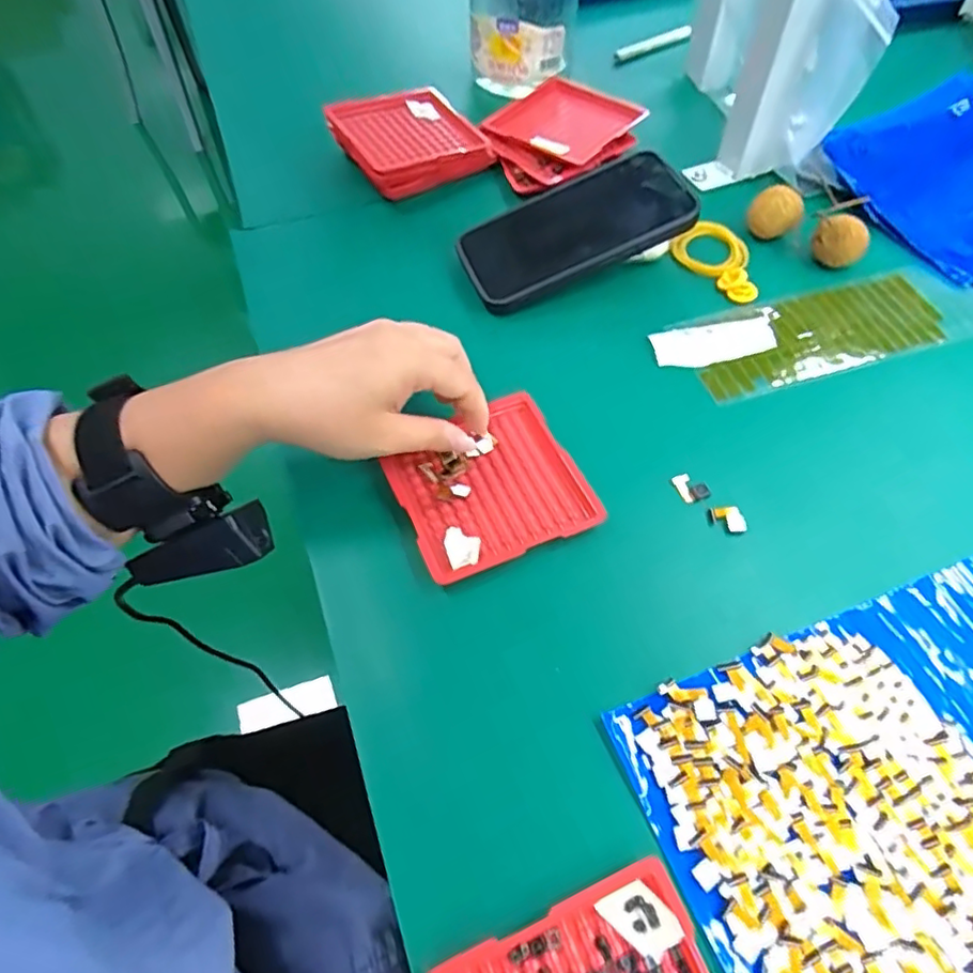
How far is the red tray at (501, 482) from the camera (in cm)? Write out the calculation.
Edge pixels: (417, 548), (578, 467)
True size across the line of sight ≈ 10.1 cm
Size in the image = √((578 - 417)² + (548 - 467)²) = 180 px
Focal length ≈ 640 px
Depth = focal length · true size / size in the image = 640 · 10.1 / 180 = 35.9 cm
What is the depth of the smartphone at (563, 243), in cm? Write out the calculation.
Edge pixels: (469, 279), (684, 179)
True size across the line of sight ≈ 16.6 cm
Size in the image = √((684 - 469)² + (279 - 179)²) = 237 px
Depth = focal length · true size / size in the image = 640 · 16.6 / 237 = 44.8 cm
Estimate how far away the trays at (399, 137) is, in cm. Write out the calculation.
Edge pixels: (323, 108), (496, 161)
True size across the line of sight ≈ 14.6 cm
Size in the image = √((496 - 323)² + (161 - 108)²) = 181 px
Depth = focal length · true size / size in the image = 640 · 14.6 / 181 = 51.6 cm
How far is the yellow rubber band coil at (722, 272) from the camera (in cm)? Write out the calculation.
Edge pixels: (674, 238), (757, 298)
True size across the line of sight ≈ 7.5 cm
Size in the image = √((757 - 674)² + (298 - 238)²) = 102 px
Depth = focal length · true size / size in the image = 640 · 7.5 / 102 = 47.1 cm
